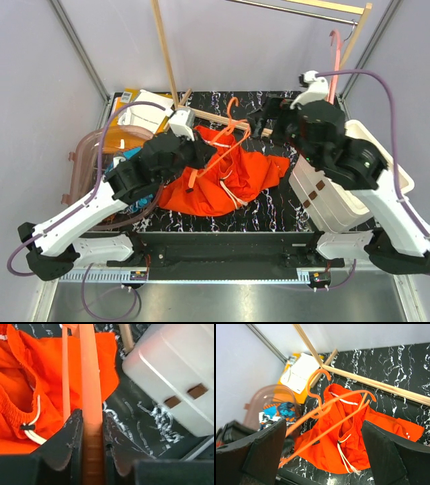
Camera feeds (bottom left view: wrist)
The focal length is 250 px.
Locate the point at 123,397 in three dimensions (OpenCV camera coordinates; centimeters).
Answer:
(3.7, -1.6, 55.4)

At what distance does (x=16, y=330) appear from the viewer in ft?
1.539

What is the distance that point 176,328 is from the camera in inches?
16.16

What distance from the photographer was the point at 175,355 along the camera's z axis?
452 mm

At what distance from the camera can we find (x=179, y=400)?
537mm

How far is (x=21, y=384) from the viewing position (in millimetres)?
412

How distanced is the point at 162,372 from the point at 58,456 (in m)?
0.451

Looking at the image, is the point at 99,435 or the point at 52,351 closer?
the point at 99,435

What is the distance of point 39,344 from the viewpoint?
442 mm

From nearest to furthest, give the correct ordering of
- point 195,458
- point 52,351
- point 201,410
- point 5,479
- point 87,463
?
point 5,479 < point 87,463 < point 52,351 < point 201,410 < point 195,458

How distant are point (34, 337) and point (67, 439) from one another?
1.474 ft

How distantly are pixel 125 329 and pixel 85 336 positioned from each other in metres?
0.468

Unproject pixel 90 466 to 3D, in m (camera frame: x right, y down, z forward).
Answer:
(-0.007, 0.027, 0.108)

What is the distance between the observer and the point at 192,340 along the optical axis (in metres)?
0.409

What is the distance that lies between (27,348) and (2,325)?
0.201 ft

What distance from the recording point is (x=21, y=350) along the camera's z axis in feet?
1.431

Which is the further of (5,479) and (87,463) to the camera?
(87,463)

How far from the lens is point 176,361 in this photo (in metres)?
0.461

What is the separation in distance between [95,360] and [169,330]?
0.328 metres

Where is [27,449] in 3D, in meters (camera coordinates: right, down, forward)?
(-0.122, 0.068, 0.377)

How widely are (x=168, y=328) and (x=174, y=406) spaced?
0.638 feet

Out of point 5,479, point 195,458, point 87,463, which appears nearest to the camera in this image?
point 5,479

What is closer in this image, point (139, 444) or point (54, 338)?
point (54, 338)
